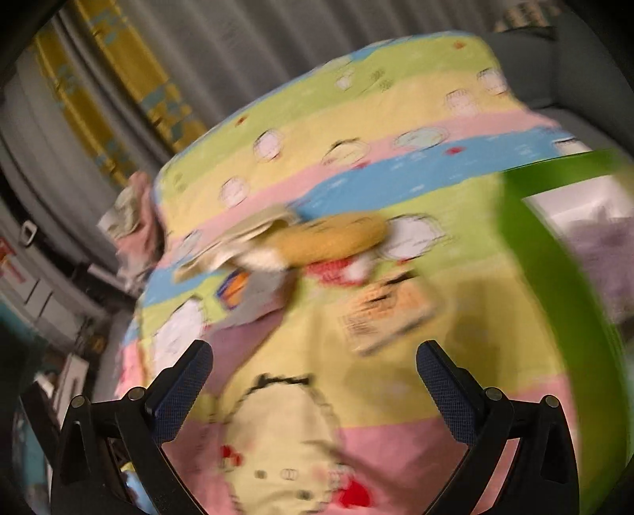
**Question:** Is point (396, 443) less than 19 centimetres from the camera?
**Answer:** yes

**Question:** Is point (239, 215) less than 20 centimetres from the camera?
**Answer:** no

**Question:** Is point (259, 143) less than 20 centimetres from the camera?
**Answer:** no

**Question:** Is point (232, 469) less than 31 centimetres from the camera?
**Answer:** yes

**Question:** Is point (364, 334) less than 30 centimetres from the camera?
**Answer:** yes

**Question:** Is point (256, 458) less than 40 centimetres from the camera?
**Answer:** yes

